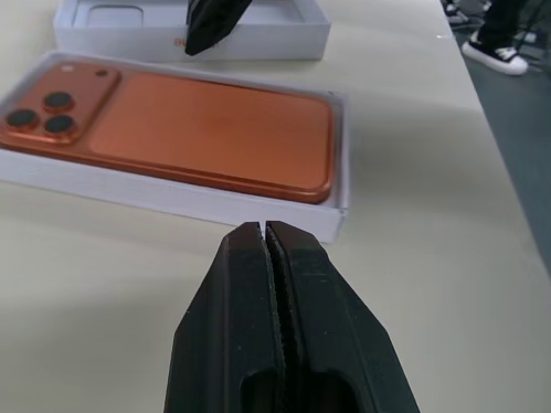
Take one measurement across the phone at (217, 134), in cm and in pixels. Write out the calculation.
True size ≈ 15.3 cm
Edge pixels: (14, 103), (335, 153)
Apparent size = √((335 - 14)² + (153 - 103)²) = 325 px
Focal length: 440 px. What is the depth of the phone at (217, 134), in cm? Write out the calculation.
Distance = focal length × true size / apparent size = 440 × 15.3 / 325 = 20.7 cm
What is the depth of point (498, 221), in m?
0.211
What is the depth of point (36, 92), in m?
0.214
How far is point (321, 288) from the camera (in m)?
0.069
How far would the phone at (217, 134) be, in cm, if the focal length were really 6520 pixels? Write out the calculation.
Distance = focal length × true size / apparent size = 6520 × 15.3 / 325 = 306.9 cm
